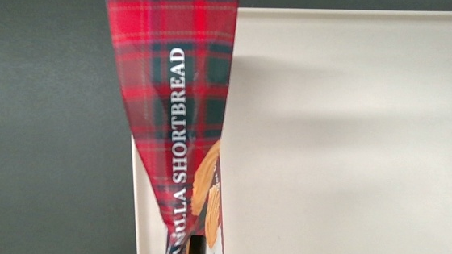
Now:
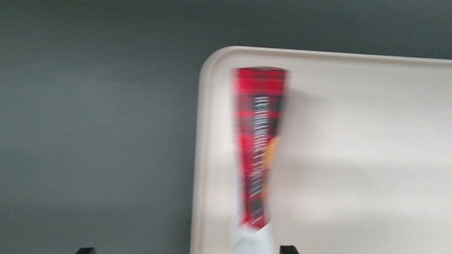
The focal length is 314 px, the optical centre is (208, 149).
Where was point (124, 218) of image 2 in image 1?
[49, 230]
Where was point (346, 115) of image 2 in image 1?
[308, 87]
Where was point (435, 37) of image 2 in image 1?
out of view
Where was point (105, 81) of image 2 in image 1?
[1, 63]
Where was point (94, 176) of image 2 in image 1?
[5, 183]
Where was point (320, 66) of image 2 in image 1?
[273, 27]
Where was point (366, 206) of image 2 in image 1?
[335, 193]
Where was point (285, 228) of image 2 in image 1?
[242, 226]
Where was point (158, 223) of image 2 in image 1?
[91, 232]
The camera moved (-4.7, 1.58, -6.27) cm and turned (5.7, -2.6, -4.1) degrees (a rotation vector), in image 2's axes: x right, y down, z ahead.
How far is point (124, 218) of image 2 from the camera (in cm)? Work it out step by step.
Match in image 1: (49, 230)
Lens distortion: small
Without the rotation = (49, 230) rotated by (-5.7, 2.6, 4.1) degrees = (56, 251)
Parallax in x = 56 − 124 = -68 px
Pixels from centre = 56 − 208 = -152 px
Depth = (focal length × move right − pixels from centre × move ahead) ÷ parallax = (314 × (-4.7) − (-152) × (-6.27)) ÷ (-68) = (-1475.8 − 953.04) ÷ (-68) = -2428.84 ÷ (-68) = 35.7 cm
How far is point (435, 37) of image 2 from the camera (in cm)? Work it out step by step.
Match in image 1: out of view, so can't triangulate
Depth ≈ 34.0 cm
